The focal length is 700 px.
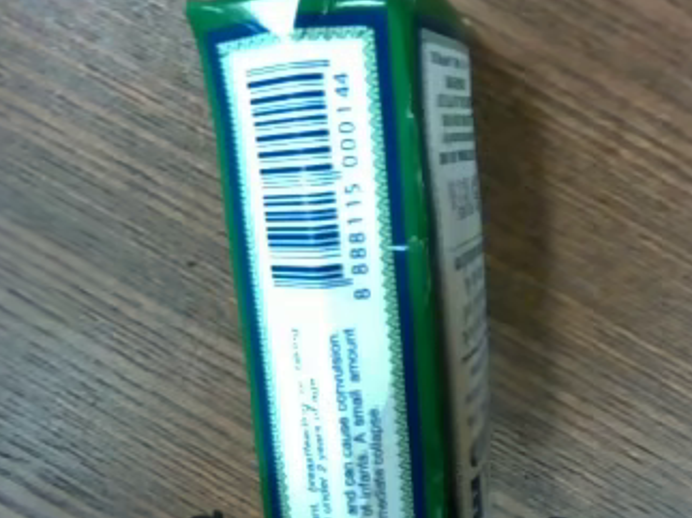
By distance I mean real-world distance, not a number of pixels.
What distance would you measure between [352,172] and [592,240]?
1.81 inches

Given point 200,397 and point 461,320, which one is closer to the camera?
point 461,320

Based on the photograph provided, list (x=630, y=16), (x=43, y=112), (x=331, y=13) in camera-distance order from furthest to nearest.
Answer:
(x=43, y=112)
(x=630, y=16)
(x=331, y=13)

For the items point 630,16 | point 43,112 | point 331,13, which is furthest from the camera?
point 43,112

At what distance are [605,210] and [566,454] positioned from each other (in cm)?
3.9

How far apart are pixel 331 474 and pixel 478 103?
5.7cm

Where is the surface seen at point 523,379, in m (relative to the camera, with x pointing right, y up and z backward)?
(0.028, -0.019, -0.108)

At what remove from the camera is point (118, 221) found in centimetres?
11.8

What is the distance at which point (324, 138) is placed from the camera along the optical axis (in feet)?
0.244

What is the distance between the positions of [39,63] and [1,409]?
0.062 m

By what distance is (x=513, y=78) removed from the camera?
101 millimetres

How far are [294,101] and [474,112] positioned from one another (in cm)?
3.8

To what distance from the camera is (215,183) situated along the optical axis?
4.47 inches

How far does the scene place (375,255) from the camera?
0.249ft

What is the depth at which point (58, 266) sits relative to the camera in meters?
0.122

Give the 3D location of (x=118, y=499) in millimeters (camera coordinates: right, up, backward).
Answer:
(-41, -44, -127)

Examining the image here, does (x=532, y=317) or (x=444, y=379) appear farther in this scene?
(x=532, y=317)

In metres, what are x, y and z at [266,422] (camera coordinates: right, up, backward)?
(-0.009, -0.020, -0.083)

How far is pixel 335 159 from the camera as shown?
75 millimetres

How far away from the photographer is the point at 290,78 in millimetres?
74

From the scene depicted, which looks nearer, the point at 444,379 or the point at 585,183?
the point at 444,379

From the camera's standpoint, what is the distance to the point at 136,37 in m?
0.112
